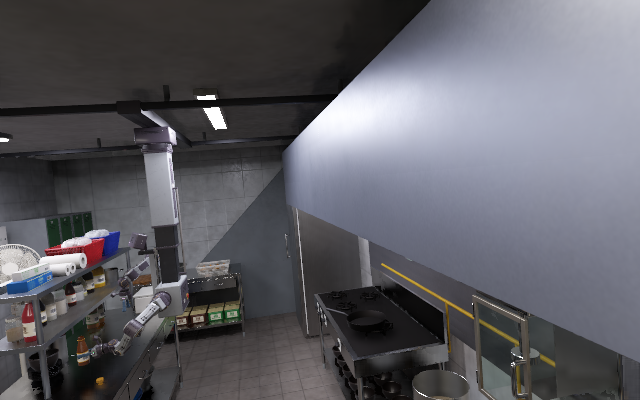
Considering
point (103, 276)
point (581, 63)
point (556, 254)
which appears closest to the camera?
point (581, 63)

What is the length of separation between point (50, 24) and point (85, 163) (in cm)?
469.4

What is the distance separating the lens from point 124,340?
7.111 feet

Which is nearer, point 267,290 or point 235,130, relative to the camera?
point 235,130

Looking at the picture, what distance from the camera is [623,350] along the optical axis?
0.426 meters

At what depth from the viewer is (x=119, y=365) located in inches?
94.26

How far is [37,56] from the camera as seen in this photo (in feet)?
4.962

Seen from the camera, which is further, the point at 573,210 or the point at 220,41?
the point at 220,41

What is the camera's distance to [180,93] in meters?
2.266

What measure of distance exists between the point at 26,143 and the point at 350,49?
3504mm

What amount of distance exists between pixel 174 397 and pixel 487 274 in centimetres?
380.2

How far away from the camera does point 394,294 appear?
3.355 meters

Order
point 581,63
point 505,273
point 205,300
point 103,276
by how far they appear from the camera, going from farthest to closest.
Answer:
point 205,300
point 103,276
point 505,273
point 581,63

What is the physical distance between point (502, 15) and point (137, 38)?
134.0cm

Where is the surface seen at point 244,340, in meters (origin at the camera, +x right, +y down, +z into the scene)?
(-0.965, 1.795, 4.764)

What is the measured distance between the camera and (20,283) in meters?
2.074

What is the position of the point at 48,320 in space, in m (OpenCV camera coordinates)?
(-1.757, 0.780, 2.414)

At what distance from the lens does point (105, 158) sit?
5.324 metres

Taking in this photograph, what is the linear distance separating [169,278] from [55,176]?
3.843 metres

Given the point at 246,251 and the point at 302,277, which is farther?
the point at 246,251

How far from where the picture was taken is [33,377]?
89.60 inches

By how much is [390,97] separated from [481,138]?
1.380 feet

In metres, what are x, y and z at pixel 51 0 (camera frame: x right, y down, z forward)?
(-0.796, -0.591, 1.105)
